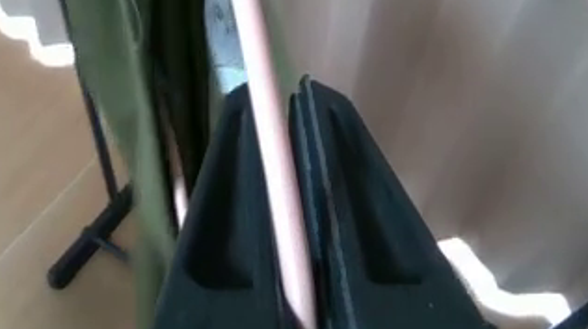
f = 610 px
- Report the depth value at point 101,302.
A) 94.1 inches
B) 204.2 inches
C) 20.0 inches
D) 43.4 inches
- D) 43.4 inches
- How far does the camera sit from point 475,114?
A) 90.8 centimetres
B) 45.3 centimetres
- A) 90.8 centimetres
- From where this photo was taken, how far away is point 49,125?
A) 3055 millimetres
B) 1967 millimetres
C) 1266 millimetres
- C) 1266 millimetres
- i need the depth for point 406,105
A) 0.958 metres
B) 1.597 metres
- A) 0.958 metres
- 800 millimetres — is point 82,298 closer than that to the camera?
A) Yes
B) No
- B) No
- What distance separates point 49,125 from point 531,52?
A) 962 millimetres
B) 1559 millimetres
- A) 962 millimetres
